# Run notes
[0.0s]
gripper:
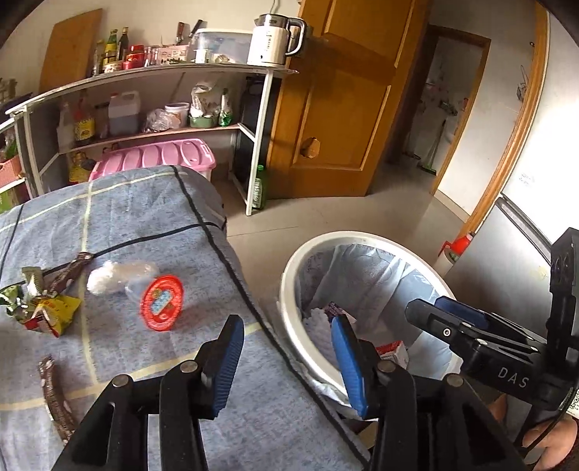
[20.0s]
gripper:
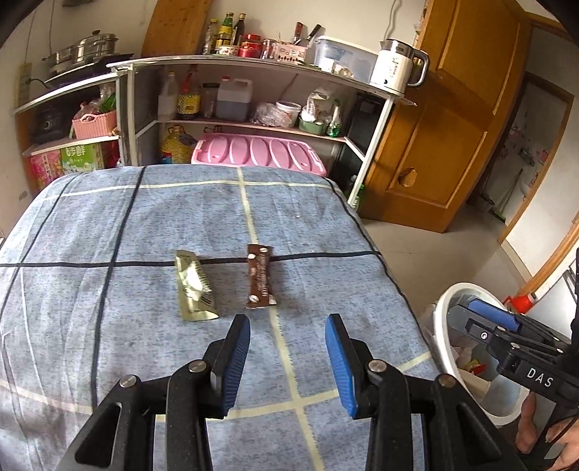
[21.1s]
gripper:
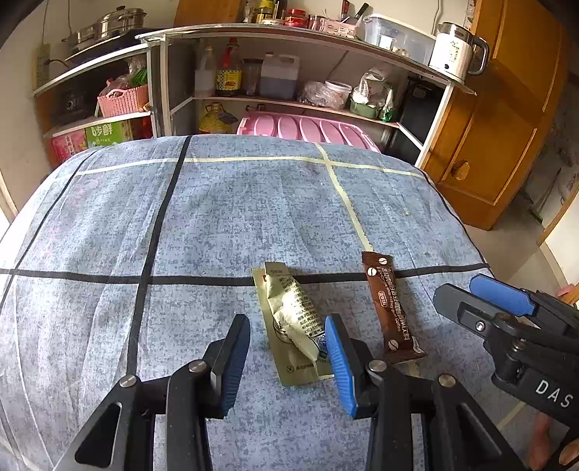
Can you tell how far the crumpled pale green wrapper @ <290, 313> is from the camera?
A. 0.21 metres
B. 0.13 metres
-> B
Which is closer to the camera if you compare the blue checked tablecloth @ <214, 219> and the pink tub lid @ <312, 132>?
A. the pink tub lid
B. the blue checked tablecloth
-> B
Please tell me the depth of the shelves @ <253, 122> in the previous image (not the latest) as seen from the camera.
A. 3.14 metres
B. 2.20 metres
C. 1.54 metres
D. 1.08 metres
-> D
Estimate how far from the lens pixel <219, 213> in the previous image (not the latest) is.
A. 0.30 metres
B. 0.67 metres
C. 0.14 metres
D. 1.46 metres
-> A
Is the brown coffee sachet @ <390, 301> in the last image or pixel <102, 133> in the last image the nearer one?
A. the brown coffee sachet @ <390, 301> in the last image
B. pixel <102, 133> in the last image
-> A
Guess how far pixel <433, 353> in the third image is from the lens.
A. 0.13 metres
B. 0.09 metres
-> A
